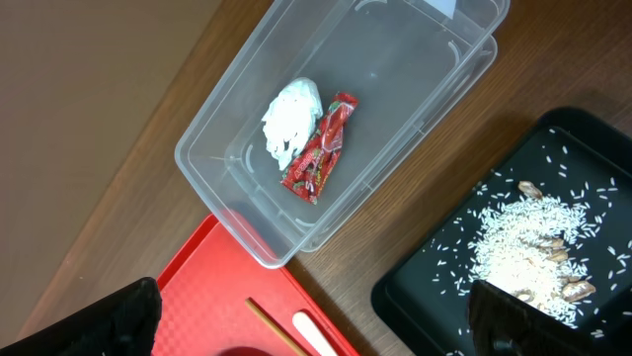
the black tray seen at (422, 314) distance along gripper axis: 19 cm
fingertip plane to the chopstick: 25 cm
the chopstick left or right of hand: left
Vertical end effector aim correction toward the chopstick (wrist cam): down
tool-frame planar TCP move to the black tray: right: 12 cm, down: 21 cm
